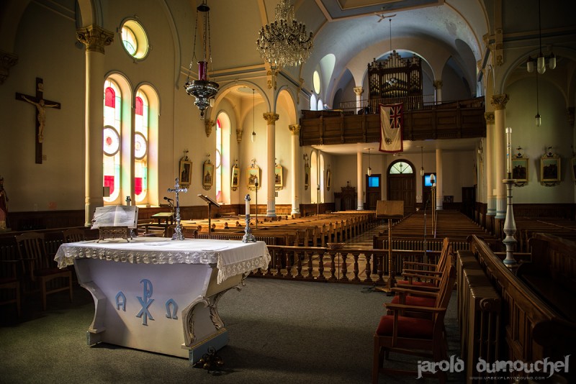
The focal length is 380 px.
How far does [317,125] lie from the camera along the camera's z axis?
1647 centimetres

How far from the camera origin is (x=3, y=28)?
25.3 ft

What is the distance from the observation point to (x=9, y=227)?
7.68 m

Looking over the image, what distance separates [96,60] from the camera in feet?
25.3

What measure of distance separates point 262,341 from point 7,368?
7.02 ft

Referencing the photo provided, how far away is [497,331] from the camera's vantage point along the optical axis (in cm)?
206

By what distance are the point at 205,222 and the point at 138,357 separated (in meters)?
8.52

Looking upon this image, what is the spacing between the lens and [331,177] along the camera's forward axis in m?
22.8

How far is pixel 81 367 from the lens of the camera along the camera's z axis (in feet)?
10.5

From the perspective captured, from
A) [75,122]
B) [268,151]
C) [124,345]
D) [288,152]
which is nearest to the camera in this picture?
[124,345]

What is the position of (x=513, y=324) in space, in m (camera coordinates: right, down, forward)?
(1.14, 0.67, 1.95)

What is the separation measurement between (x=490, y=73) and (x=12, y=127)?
13.3 meters

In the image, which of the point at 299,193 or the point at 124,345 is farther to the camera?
the point at 299,193

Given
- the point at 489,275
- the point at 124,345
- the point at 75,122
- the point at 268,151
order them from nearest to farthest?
the point at 489,275 < the point at 124,345 < the point at 75,122 < the point at 268,151

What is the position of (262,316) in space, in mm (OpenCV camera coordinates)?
(-299, 1460, 4492)

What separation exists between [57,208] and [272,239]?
17.3 ft

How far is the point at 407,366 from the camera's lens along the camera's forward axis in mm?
3141

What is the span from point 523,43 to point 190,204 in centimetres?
1161

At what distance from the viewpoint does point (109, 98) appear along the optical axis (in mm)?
11055

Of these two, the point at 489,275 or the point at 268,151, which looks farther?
the point at 268,151

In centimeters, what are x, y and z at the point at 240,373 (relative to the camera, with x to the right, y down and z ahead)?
(-37, 145, 306)

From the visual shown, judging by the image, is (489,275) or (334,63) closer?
(489,275)

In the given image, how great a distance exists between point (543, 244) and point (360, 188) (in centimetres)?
1655
